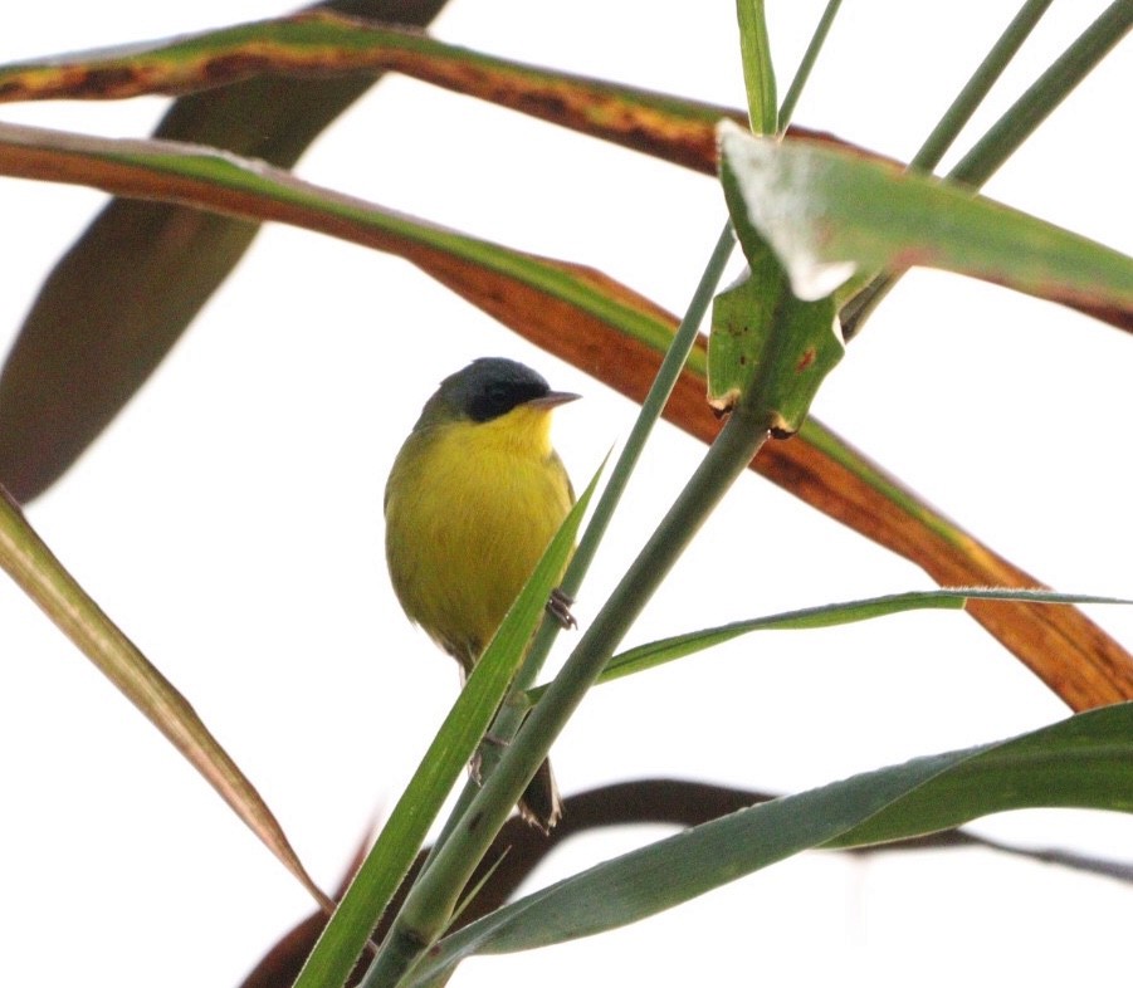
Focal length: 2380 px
Input: Checking: how far is the green leaf at (830, 617) from my camera right now? Measure in inches.
Output: 24.8 inches
Input: Assess if the green plant stalk at (597, 528) is at a larger distance from the camera than the point at (601, 348).
Output: no
Input: What's the length of the vector from the green leaf at (830, 617) to the green plant stalk at (597, 528)? Measure in inches.
Output: 2.9 inches
Input: How far does the point at (542, 272) lie from the point of view of this shot? Measure in inches.
Output: 27.6 inches
Input: What is the distance between the camera and the point at (362, 43)? Measure in inches.
Output: 27.6 inches
Input: What's the length of the vector from the point at (362, 43) to the point at (542, 272)? Measure in inches.
Output: 3.4 inches
